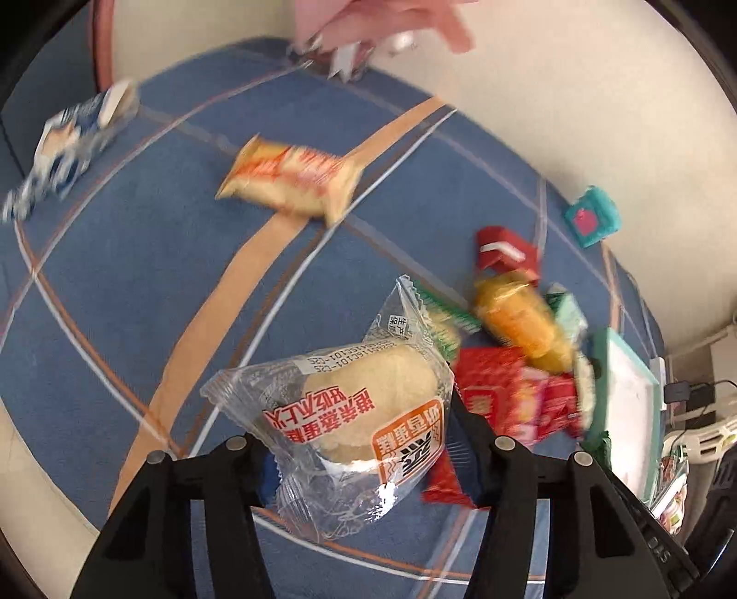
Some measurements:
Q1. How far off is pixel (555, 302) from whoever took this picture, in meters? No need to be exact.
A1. Roughly 0.26 meters from the viewpoint.

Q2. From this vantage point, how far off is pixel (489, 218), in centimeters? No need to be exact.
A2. Its depth is about 29 centimeters.

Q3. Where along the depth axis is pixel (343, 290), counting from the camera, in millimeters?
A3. It's 204 millimeters away.

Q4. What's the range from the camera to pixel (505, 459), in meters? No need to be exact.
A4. 0.07 meters.

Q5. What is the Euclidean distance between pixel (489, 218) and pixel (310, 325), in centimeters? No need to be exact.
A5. Around 24 centimeters, point to point.

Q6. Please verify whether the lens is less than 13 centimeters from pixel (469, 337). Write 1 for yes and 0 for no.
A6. 0

